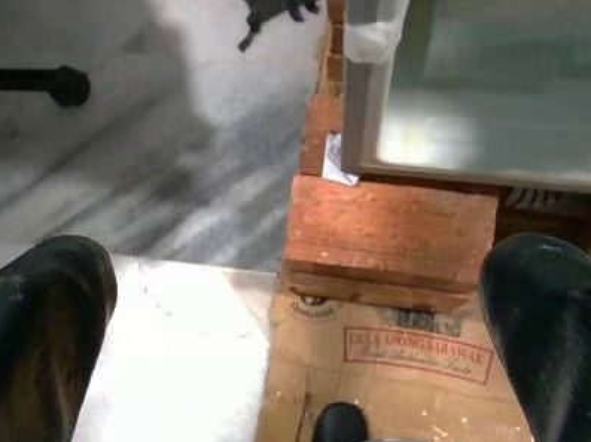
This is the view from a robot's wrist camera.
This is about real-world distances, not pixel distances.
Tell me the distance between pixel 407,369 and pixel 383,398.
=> Roughly 1.8 inches
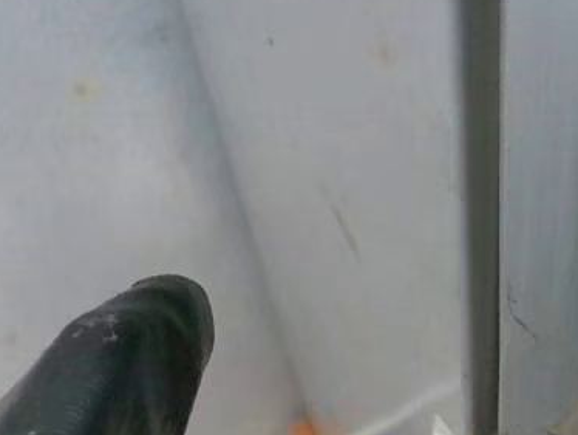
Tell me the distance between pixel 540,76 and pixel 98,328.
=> Roughly 2.7 inches
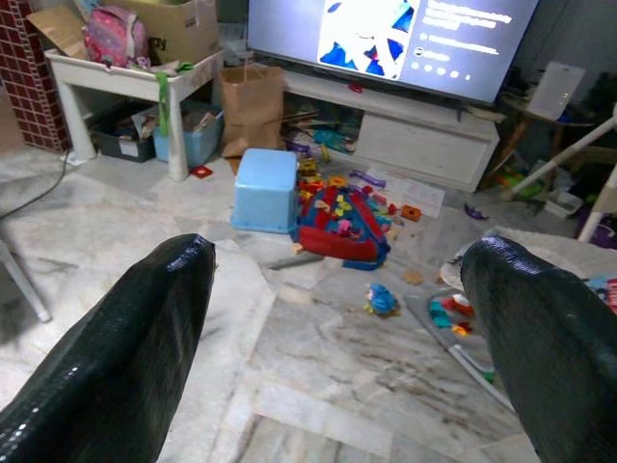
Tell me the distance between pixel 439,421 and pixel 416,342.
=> Roughly 8.3 inches
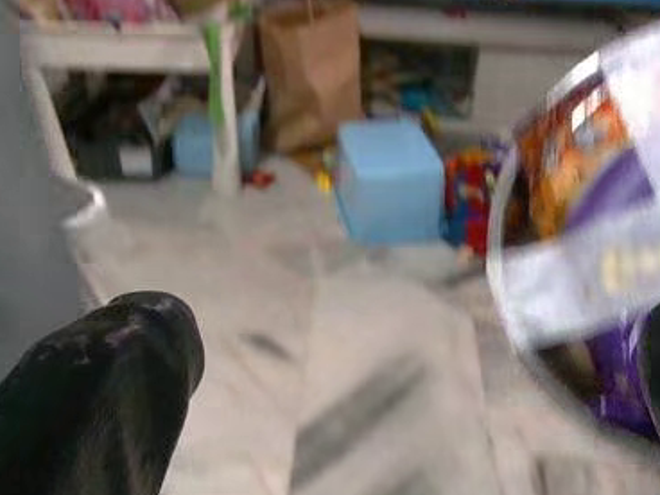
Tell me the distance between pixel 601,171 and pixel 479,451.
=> Roughly 38.0 inches
